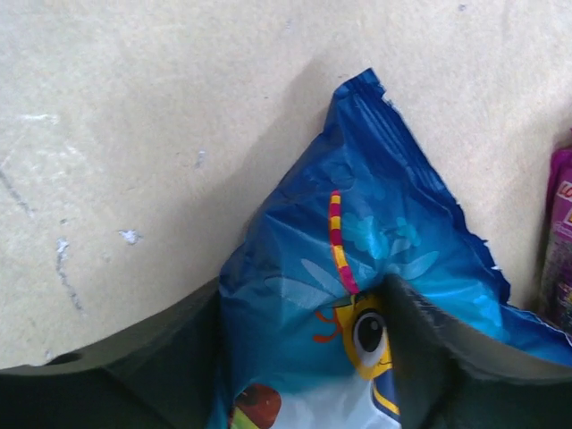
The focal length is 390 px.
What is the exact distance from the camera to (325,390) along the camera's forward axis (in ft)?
0.403

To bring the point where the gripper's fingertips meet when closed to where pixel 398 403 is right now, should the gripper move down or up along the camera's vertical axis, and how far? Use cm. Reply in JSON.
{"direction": "down", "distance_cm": 3.2}

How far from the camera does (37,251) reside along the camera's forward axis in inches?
5.32

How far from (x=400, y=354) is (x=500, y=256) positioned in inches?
4.53

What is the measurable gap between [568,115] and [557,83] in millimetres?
19

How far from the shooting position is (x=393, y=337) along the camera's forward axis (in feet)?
0.391

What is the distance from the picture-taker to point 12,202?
129 mm

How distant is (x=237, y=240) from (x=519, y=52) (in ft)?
0.476

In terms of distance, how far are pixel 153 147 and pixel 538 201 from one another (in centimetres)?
18.2

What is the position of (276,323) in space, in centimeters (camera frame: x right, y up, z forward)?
(-0.3, -3.3, 11.7)

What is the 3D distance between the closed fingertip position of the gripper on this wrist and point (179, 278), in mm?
49

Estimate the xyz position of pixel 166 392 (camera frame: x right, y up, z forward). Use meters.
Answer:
(-0.026, -0.040, 0.089)

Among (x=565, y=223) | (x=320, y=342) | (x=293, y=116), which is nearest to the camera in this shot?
(x=320, y=342)

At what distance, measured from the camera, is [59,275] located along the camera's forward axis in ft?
0.456

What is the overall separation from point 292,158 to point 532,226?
136 mm

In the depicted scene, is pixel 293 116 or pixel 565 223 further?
pixel 565 223

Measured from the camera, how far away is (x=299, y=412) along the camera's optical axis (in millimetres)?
121

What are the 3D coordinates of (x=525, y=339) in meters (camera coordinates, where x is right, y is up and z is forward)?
(0.102, -0.053, 0.151)

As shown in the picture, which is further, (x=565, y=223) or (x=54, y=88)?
(x=565, y=223)

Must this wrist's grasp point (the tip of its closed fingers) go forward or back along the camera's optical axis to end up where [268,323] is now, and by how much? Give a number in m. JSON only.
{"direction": "back", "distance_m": 0.030}

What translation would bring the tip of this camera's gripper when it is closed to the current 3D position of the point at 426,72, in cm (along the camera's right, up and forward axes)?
(4.8, 8.3, 0.2)

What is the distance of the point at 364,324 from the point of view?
0.413 feet

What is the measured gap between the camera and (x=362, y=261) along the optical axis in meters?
0.122

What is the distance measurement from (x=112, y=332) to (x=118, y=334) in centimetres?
6.5

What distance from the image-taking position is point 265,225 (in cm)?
12.2

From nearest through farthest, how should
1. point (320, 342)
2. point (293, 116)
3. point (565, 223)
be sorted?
point (320, 342)
point (293, 116)
point (565, 223)
